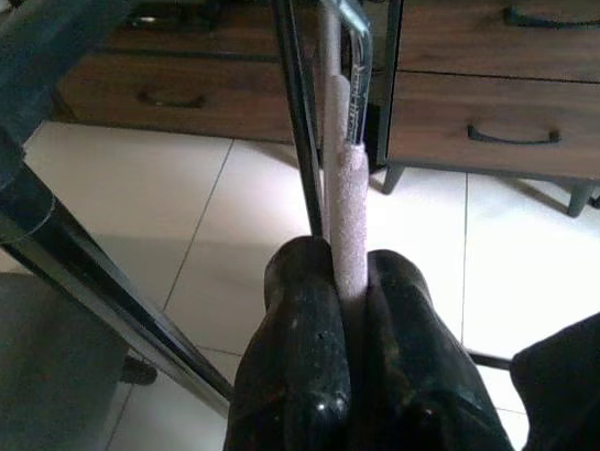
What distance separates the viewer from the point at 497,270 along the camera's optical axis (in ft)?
2.776

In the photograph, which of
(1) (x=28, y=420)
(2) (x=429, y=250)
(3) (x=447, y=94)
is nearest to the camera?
(1) (x=28, y=420)

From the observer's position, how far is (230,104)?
32.04 inches

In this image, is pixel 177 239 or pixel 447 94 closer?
pixel 447 94

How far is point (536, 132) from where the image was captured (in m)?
0.678

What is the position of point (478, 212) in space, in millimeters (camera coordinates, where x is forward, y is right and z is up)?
(915, 370, 27)

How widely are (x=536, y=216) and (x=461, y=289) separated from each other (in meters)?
0.228

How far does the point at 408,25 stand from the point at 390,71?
7.4 cm

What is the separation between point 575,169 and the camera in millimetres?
726

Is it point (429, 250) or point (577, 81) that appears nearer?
point (577, 81)

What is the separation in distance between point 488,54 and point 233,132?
480 mm

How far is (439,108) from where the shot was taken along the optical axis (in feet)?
2.231

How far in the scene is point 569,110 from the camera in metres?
0.630

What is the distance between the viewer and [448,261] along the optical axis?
2.843 ft

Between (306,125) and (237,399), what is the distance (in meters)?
0.336

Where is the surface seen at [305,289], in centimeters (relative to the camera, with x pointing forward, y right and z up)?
(7.0, 0.1, -1.0)

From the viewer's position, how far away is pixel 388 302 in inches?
2.68
